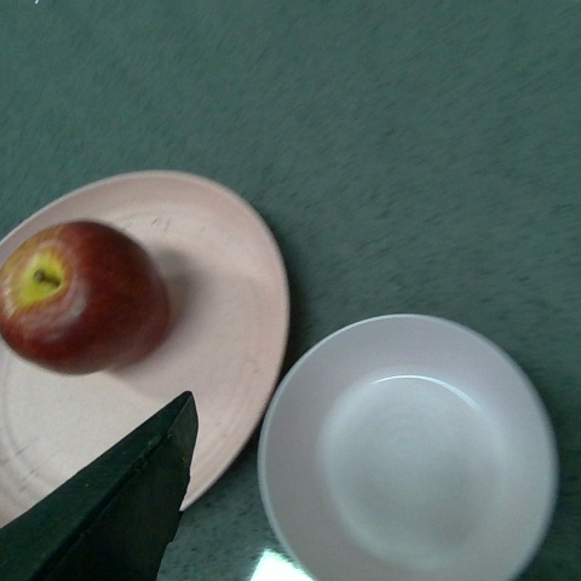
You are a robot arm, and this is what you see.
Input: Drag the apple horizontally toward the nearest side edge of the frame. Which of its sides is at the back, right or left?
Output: Right.
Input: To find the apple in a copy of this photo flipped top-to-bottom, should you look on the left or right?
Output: Left.
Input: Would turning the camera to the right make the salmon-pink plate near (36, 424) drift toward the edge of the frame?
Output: Yes.
